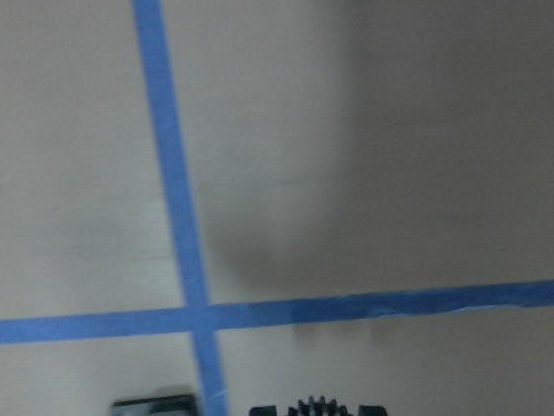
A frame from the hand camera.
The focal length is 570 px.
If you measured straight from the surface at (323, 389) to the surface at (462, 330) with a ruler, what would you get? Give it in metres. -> About 0.058m apart.
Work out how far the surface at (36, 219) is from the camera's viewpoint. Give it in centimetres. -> Around 21.3cm.
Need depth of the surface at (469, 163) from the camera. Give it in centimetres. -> Depth: 20.7cm.
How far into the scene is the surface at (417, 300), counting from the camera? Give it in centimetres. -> Estimated at 21.4cm.
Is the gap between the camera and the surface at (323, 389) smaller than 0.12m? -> nope
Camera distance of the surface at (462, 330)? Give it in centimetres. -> 21.5cm or so.
